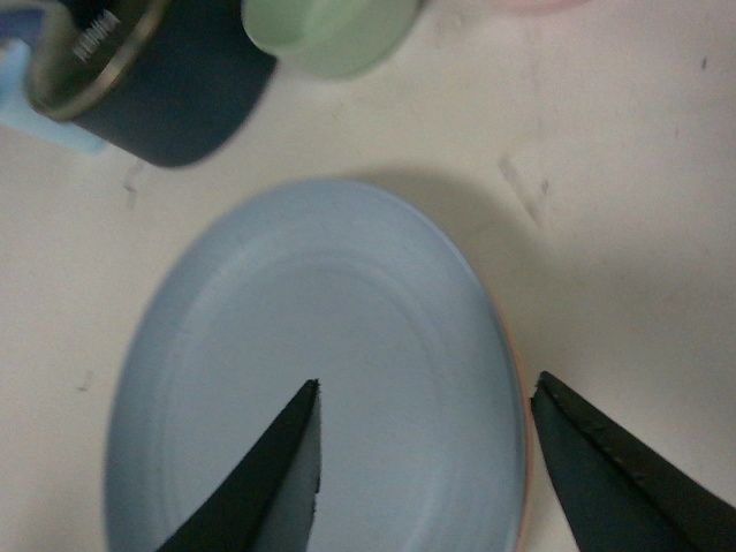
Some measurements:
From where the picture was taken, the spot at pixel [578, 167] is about twenty centimetres away.
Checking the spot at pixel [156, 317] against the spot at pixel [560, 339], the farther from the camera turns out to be the spot at pixel [156, 317].
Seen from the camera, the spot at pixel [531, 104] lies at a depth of twenty-two centimetres.
